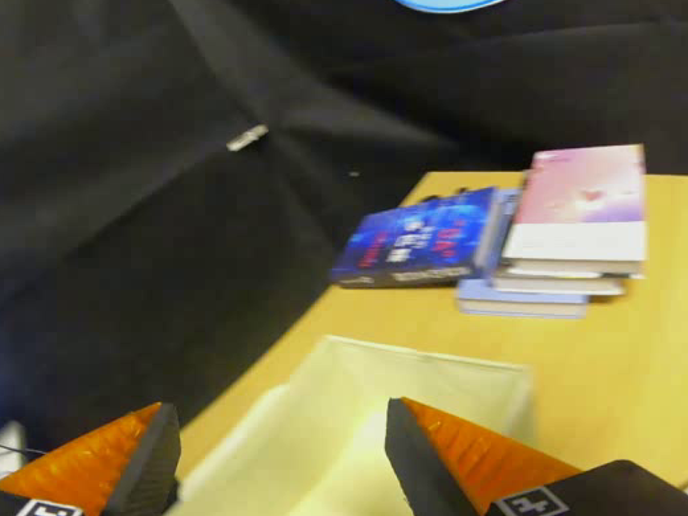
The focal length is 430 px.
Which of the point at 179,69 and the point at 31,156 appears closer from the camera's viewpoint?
the point at 31,156

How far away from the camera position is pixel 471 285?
555 millimetres

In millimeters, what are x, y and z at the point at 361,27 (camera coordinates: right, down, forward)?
(51, -512, 737)

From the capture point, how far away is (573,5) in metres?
0.482

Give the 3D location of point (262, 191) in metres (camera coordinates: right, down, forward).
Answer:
(-0.210, -0.200, 1.108)

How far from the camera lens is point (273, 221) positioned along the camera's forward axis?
113.1cm

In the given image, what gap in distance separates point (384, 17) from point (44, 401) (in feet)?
3.976

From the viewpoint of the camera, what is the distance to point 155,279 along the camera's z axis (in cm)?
96.3

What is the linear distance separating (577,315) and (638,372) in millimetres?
122

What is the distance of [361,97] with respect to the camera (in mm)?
891

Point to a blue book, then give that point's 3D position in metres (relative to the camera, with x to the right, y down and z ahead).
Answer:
(421, 240), at (0.119, -0.030, 0.657)

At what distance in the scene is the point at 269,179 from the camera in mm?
1114

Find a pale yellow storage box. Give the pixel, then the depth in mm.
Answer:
[348,375], 419 mm

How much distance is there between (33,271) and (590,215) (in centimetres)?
103.9

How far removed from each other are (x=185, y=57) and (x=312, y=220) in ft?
2.018

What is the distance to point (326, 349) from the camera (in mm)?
395

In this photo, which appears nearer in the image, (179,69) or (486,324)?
(486,324)

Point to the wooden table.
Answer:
[666,375]

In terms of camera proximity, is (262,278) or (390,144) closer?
(390,144)

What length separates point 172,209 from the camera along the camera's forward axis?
38.43 inches
